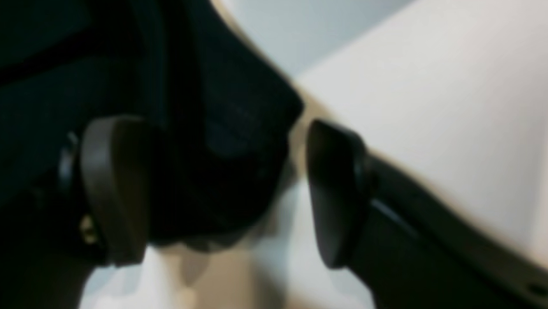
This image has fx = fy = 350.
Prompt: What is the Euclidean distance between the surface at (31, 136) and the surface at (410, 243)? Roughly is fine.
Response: Roughly 0.11 m in a straight line.

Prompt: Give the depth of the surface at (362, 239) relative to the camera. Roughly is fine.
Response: Around 0.09 m.

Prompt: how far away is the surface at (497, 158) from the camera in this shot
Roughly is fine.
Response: I'd say 0.15 m.

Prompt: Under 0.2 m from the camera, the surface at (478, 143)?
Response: Yep

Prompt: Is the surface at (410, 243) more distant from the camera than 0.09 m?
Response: Nope

